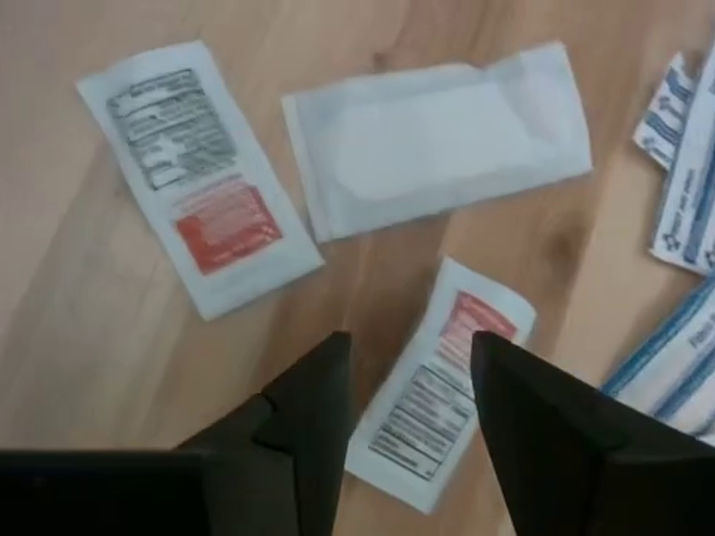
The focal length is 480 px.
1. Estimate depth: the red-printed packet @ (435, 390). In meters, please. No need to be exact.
about 0.13m
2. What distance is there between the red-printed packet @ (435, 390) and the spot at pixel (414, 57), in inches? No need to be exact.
about 4in
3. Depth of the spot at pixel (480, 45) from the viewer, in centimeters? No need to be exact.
about 14cm
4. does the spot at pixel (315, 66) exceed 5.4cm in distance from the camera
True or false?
true
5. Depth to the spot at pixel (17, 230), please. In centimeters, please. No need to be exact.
about 11cm
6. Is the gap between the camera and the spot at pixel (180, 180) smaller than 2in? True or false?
false
